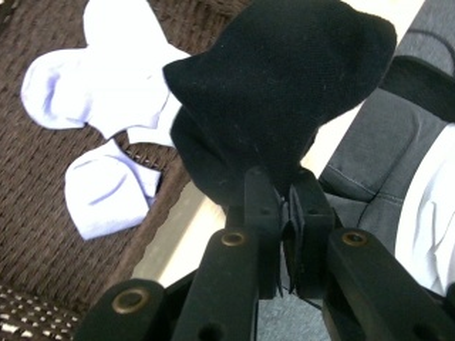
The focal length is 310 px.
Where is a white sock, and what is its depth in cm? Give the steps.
Position in the image: (110, 183)
Endpoints: (69, 210), (150, 169)
Span in the image = √((150 - 69)² + (210 - 169)²) = 91 px
Physical span ≈ 9.9 cm
Distance from the camera = focal length · physical span / span in the image = 310 · 9.9 / 91 = 33.7 cm
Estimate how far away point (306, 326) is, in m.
1.070
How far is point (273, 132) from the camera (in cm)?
11.3
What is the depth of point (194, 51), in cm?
34.3
